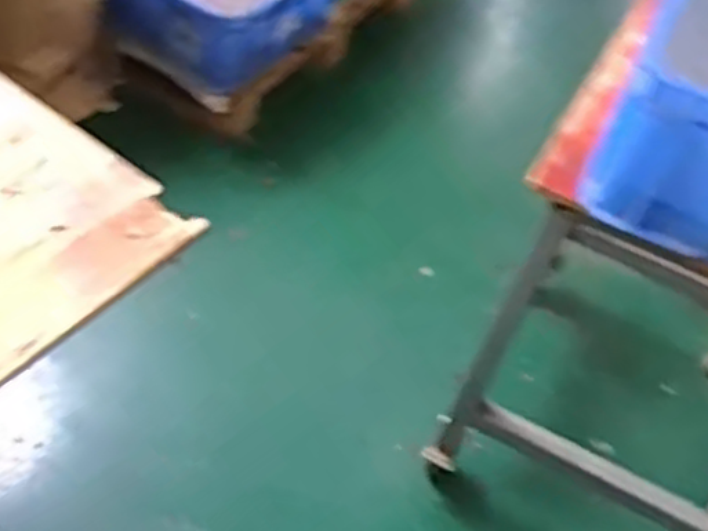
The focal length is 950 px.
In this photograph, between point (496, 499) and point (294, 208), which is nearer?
point (496, 499)

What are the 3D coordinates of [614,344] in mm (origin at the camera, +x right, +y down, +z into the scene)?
(491, 151, 1870)

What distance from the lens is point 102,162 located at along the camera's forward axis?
3.251ft

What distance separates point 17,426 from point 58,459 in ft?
0.49

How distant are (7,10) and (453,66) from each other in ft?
5.07

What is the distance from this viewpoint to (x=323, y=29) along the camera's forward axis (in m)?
2.16

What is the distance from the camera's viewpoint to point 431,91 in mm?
2805

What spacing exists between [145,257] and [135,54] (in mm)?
1173

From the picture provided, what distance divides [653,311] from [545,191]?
35.73 inches

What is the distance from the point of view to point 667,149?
3.296 ft

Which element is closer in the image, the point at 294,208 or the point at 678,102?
the point at 678,102

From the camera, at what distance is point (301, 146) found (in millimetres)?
2127

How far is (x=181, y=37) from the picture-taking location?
1.91 metres

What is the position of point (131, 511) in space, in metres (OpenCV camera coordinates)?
(-0.385, 0.426, 1.600)

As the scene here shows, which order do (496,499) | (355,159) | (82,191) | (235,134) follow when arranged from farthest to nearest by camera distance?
(355,159) → (235,134) → (496,499) → (82,191)

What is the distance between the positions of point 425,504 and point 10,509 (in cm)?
70.9

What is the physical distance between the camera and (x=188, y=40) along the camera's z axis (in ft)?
6.29

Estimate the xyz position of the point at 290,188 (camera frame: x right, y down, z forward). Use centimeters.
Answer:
(-13.3, -15.9, 196.9)

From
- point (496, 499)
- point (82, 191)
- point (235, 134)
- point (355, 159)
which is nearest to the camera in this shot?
point (82, 191)

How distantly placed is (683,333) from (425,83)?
1.18 m

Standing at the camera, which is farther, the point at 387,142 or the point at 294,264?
the point at 387,142

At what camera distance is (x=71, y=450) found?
1.61m

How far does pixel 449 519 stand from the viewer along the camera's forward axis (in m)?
1.57
